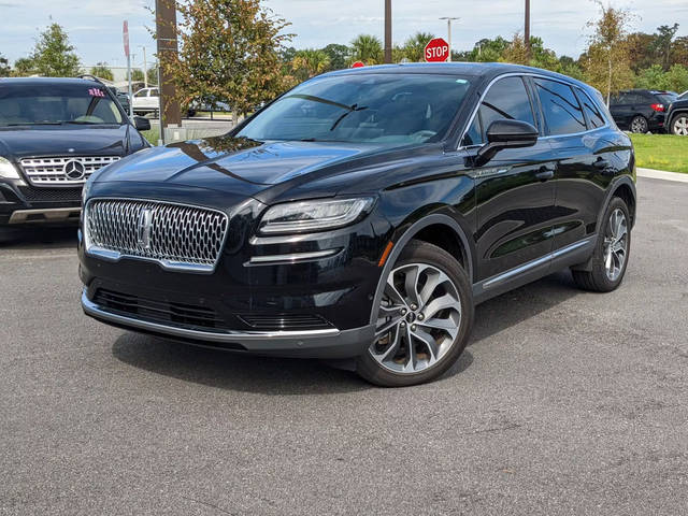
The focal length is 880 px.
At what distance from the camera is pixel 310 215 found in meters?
4.16

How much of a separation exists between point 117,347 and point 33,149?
13.1 feet

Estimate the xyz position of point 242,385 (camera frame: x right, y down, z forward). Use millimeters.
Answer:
(-539, 675, 4660)

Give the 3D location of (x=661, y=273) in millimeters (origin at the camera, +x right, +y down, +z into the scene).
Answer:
(2847, 140, 7875)

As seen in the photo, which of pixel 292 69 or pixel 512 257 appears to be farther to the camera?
pixel 292 69

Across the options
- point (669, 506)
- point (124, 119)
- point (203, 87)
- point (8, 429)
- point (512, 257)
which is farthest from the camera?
point (203, 87)

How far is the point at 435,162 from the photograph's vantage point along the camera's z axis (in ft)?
15.8

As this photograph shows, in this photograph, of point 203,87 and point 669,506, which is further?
point 203,87

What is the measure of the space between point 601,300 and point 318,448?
3746mm

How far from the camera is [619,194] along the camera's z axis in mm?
7273

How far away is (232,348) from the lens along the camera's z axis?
4.25 meters

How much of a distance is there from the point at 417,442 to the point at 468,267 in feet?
4.59

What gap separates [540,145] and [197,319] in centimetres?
279

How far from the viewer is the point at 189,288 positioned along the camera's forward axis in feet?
13.9

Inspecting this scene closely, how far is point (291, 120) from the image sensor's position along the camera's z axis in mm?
5828

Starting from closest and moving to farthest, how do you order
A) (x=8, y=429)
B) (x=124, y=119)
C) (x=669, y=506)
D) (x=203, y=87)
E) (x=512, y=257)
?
(x=669, y=506) → (x=8, y=429) → (x=512, y=257) → (x=124, y=119) → (x=203, y=87)

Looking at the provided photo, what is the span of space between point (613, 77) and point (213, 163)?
1412 inches

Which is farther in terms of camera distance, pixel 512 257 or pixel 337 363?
pixel 512 257

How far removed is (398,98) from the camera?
5551 mm

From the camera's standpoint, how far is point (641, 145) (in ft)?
79.5

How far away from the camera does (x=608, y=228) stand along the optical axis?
705 cm

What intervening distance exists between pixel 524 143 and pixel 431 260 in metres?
1.25

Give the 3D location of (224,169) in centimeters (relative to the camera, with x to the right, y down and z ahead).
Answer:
(-62, -46, 457)
